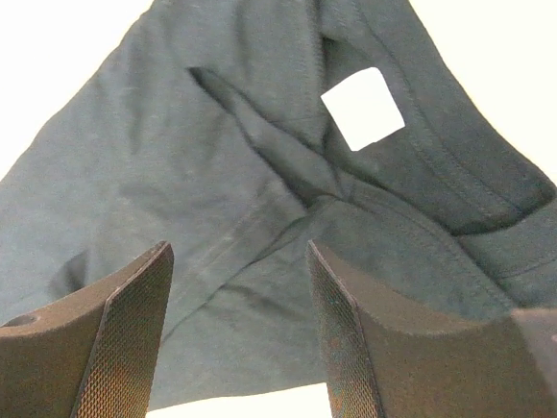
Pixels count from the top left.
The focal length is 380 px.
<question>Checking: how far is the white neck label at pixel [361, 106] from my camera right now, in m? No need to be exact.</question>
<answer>About 0.18 metres from the camera.</answer>
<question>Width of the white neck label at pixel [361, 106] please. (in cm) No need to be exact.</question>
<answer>Close to 3 centimetres.</answer>
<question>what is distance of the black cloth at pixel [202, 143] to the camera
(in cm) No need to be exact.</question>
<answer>That's 22 centimetres.</answer>
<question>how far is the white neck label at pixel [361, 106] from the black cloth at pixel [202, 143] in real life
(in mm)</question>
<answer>Approximately 94 millimetres.</answer>
